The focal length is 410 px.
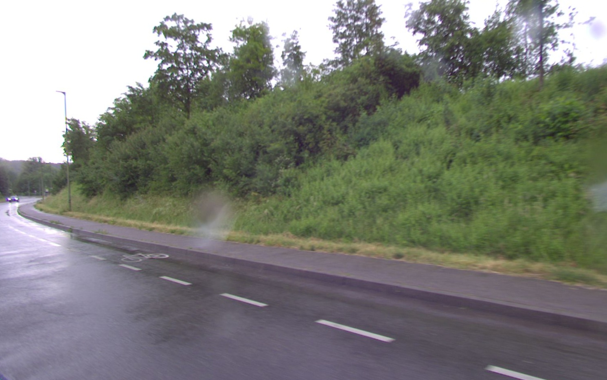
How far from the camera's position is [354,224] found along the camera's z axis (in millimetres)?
10284

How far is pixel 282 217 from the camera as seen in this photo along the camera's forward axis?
12.6 metres

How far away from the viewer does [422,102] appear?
1591 cm

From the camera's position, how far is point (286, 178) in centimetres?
1376

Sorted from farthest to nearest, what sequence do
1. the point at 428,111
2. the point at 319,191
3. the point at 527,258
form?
the point at 428,111 → the point at 319,191 → the point at 527,258

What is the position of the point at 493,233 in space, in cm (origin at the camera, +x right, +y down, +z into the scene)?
(372, 83, 774)

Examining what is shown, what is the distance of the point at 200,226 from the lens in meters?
15.2

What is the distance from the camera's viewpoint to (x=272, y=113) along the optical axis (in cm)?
1732

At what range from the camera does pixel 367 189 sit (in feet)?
36.8

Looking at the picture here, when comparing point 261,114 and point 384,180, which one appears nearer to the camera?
point 384,180

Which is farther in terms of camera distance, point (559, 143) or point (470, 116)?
point (470, 116)

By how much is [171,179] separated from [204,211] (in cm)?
583

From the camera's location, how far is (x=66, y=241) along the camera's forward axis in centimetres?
1429

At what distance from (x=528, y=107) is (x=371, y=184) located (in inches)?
201

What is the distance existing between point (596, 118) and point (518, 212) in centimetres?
407

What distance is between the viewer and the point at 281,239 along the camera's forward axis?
1087 cm

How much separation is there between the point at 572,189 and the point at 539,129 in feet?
10.2

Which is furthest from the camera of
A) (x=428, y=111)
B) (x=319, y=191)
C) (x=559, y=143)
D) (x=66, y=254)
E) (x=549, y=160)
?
(x=428, y=111)

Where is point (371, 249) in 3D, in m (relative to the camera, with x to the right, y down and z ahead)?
(1.44, 1.22, 8.46)

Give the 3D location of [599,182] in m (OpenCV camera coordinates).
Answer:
(5.94, -0.15, 7.81)

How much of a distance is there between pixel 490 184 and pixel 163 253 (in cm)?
835

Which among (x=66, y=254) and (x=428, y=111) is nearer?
(x=66, y=254)

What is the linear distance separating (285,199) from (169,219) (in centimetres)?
598
